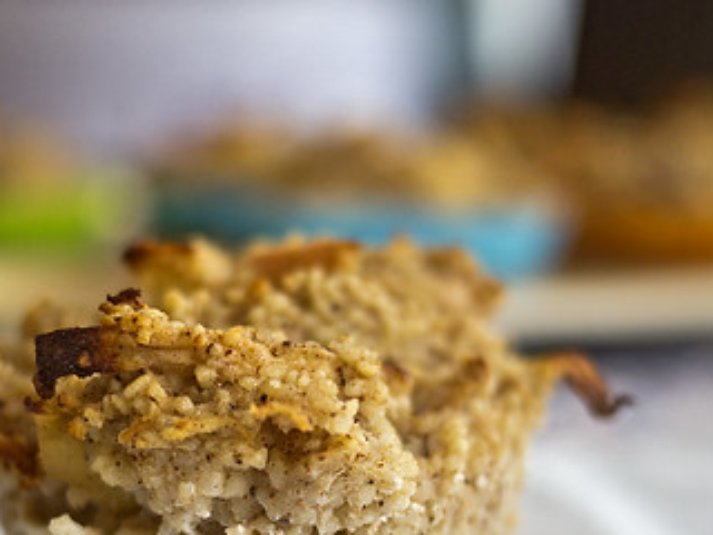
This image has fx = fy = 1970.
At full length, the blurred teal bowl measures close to 3.3 inches.
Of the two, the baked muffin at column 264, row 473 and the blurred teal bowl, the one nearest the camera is the baked muffin.
